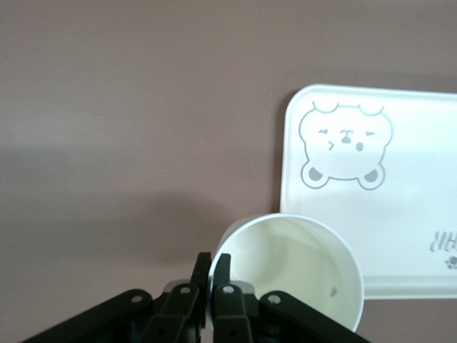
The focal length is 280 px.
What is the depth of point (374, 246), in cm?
30.1
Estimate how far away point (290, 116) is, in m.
0.28
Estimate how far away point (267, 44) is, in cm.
27.4
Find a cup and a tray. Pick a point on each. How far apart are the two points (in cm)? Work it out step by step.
Cup: pixel (288, 253), depth ≈ 20.9 cm
Tray: pixel (370, 160), depth ≈ 29.1 cm
Difference in the image plane ≈ 12.8 cm
Depth difference = 29.1 - 20.9 = 8.2 cm
Total distance = sqrt(difference in the image plane^2 + depth difference^2) = sqrt(12.8^2 + 8.2^2) = 15.2 cm
